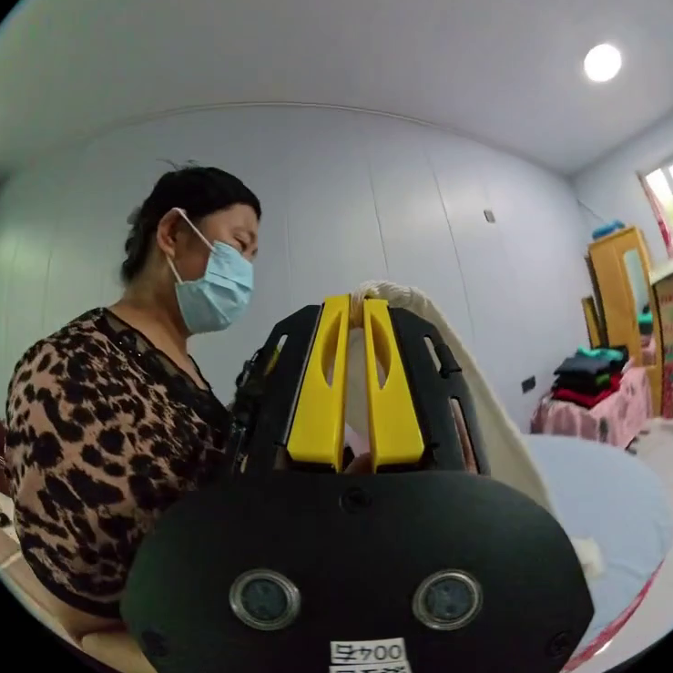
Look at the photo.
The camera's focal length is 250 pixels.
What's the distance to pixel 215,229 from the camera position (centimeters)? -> 32.6 cm
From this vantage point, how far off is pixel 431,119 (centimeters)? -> 186.0 cm
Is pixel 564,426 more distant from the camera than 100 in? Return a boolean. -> False
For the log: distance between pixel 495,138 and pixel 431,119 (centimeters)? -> 90.1 cm
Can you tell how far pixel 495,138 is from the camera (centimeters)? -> 199.1 cm
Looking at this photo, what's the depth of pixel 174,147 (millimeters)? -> 1322 mm
